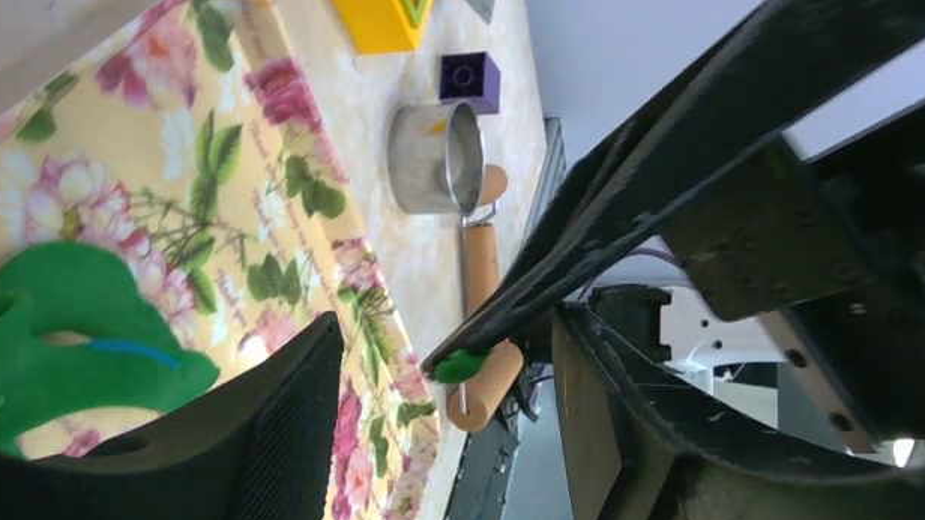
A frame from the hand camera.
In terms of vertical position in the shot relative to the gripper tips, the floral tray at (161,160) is further up.
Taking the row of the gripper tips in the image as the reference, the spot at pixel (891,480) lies below it.
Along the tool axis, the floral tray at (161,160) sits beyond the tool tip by 6.7 cm.
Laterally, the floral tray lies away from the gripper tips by 9.2 cm left.
